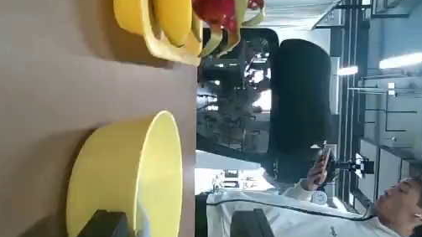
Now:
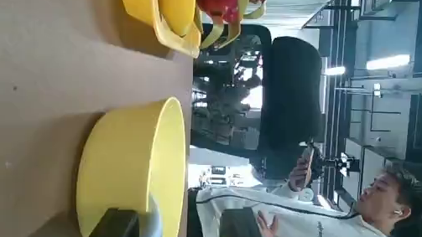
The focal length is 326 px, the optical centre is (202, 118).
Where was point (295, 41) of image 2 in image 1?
[302, 43]
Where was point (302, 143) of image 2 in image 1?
[314, 146]
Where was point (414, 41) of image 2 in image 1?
out of view
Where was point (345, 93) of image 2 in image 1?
[358, 93]
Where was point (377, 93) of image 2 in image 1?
[392, 92]
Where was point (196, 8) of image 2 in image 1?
[194, 18]
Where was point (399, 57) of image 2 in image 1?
[414, 55]
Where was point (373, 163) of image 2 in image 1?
[389, 164]
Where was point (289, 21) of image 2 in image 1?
[298, 22]
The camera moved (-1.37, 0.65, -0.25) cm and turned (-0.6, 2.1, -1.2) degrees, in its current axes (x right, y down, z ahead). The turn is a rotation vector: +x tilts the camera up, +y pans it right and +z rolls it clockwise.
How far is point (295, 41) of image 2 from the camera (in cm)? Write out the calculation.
In image 1: (302, 43)
Lens distortion: small
With the camera's turn undone = (302, 43) rotated by (0.6, -2.1, 1.2) degrees = (291, 42)
Parallax in x = 291 - 295 = -4 px, too small to triangulate
Depth by eye ≈ 117.9 cm
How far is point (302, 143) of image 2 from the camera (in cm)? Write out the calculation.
In image 1: (314, 146)
Lens distortion: small
With the camera's turn undone = (314, 146) rotated by (0.6, -2.1, 1.2) degrees = (300, 144)
Parallax in x = 300 - 302 = -2 px, too small to triangulate
Depth by eye ≈ 114.2 cm
